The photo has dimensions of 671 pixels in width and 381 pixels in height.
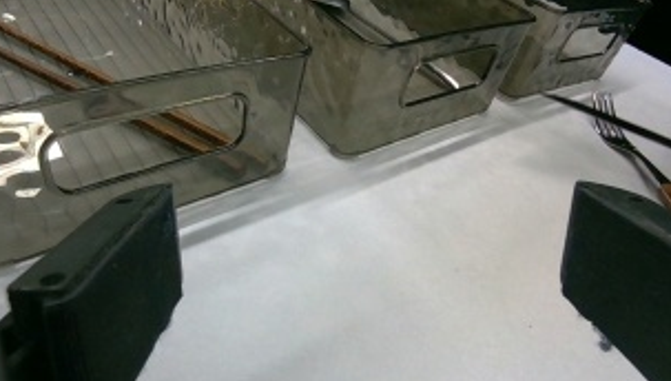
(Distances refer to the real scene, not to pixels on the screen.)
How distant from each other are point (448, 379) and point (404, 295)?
0.042m

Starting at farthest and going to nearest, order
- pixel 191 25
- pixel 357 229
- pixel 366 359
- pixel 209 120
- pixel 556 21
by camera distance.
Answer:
pixel 556 21 → pixel 191 25 → pixel 209 120 → pixel 357 229 → pixel 366 359

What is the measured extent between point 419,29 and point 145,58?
0.222m

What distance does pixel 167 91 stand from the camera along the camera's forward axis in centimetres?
18.4

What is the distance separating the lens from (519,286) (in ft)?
0.806

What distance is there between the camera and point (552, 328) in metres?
0.231

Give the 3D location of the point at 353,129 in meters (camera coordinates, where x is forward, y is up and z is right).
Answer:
(0.276, 0.035, 0.010)

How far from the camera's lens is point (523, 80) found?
0.373 meters

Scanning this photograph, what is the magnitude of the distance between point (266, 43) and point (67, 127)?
0.111m

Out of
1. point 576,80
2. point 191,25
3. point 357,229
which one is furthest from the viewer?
point 576,80

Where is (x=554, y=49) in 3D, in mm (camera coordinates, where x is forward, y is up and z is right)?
(363, 108, 168)

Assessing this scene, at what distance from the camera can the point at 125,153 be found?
0.254 m

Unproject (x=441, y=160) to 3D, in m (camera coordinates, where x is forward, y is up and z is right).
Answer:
(0.310, 0.020, 0.069)

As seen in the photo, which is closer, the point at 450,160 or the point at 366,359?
the point at 366,359

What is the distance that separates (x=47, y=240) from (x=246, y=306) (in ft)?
0.280

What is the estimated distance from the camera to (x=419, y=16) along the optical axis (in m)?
0.400

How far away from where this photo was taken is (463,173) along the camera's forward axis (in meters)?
0.305

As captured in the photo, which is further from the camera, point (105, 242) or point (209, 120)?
point (209, 120)

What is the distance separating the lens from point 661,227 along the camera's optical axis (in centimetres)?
7.5

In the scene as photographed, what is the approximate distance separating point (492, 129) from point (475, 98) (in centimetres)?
3.0

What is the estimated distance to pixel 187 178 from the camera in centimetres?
22.4

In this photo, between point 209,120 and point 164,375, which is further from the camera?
point 209,120

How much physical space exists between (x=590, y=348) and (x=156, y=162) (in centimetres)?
23.3
